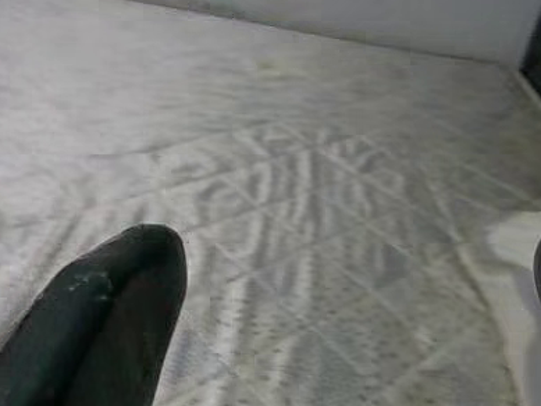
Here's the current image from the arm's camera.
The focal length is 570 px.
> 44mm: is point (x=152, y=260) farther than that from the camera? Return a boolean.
true
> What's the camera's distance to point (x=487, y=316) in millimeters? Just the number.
633
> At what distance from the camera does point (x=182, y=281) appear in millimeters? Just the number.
110
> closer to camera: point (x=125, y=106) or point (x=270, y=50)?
point (x=125, y=106)
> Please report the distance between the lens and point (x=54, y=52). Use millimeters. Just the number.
1061
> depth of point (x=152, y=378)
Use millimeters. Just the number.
91
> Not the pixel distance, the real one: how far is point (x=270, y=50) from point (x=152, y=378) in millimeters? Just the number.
1169
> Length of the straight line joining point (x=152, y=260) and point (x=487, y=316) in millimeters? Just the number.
619
